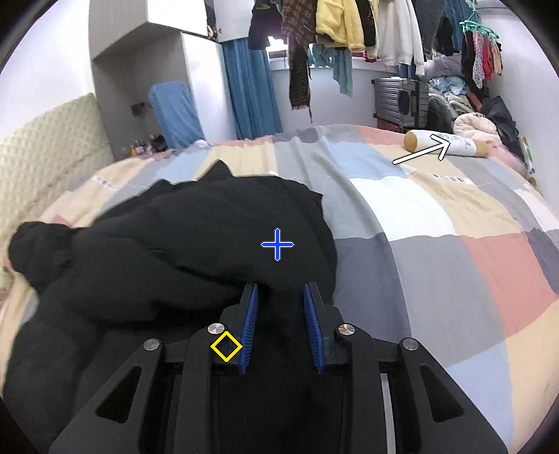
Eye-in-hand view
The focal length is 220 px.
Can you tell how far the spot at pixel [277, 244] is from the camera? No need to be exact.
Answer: Depth: 14 cm.
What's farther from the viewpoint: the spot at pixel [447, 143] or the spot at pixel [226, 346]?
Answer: The more distant is the spot at pixel [447, 143].
